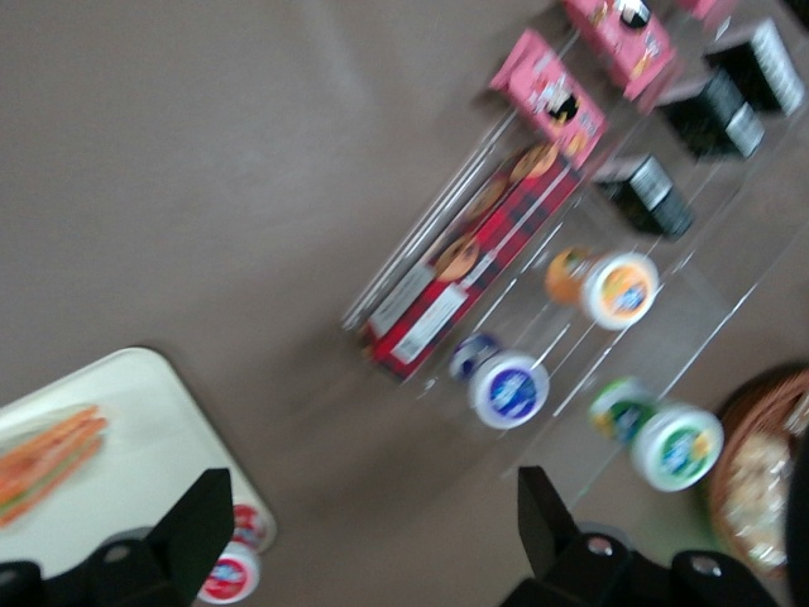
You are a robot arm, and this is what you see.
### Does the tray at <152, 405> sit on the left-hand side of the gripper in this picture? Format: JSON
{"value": true}

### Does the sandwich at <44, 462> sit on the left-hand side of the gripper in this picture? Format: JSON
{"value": true}

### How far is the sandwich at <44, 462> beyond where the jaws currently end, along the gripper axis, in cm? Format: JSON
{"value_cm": 25.1}

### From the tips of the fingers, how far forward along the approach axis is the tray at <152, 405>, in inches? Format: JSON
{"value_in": 12.7}

